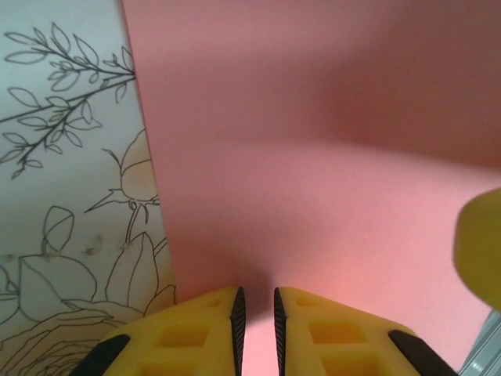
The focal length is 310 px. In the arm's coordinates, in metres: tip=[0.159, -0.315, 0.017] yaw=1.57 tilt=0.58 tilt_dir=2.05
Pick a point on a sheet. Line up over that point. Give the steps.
Sheet: pixel (329, 157)
Spot straight below the gripper: (253, 295)
Error right in the image ≈ 0.025 m
Error up in the image ≈ 0.043 m
Image right, in the arm's axes = (cos(yaw), sin(yaw)) = (cos(1.57), sin(1.57)) = (0.001, 1.000)
Image up, in the arm's axes = (-sin(yaw), cos(yaw)) = (-1.000, 0.001)
Move = error right × image right + error up × image up = 0.025 × (0.001, 1.000) + 0.043 × (-1.000, 0.001) = (-0.043, 0.025) m
Target = tip + move = (0.159, -0.315) + (-0.043, 0.025) = (0.116, -0.290) m
Length of the move = √((-0.043)² + 0.025²) = 0.050 m
Lined up to begin with (within 0.02 m)? 0.050 ≥ 0.02, so no
